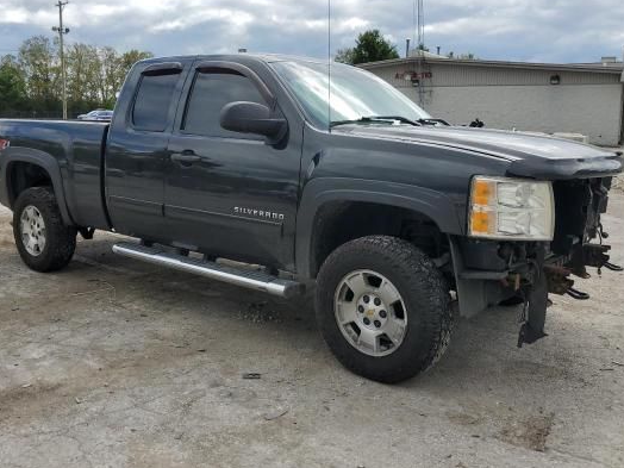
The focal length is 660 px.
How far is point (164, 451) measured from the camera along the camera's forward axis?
123 inches

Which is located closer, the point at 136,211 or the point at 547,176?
the point at 547,176

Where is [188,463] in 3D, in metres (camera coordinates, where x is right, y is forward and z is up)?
(-0.56, 3.04, -1.05)

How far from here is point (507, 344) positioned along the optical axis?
4721mm

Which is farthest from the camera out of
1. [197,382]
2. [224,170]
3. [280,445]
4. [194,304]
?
[194,304]

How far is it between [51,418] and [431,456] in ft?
6.36

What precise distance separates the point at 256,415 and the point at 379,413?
65 cm

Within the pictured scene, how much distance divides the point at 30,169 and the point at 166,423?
13.3 ft

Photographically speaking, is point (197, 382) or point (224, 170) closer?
point (197, 382)

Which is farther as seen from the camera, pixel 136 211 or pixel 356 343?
pixel 136 211

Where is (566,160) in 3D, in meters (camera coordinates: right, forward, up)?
(1.38, 3.63, 0.40)

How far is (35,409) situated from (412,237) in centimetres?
244

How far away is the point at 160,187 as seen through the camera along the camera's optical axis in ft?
16.6

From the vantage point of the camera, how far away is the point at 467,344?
4.70 m

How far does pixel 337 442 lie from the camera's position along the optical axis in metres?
3.26

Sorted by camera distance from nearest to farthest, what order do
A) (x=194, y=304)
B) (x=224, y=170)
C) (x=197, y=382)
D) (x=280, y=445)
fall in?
(x=280, y=445) < (x=197, y=382) < (x=224, y=170) < (x=194, y=304)

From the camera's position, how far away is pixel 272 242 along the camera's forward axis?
4.44 m

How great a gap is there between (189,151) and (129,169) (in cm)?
71

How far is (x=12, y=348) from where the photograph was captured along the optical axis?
4.40m

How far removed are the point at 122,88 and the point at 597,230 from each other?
12.5 feet

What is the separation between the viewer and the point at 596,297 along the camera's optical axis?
593 centimetres

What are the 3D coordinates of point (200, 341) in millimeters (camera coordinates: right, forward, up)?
(-777, 4619, -746)

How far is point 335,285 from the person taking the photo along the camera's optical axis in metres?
4.00
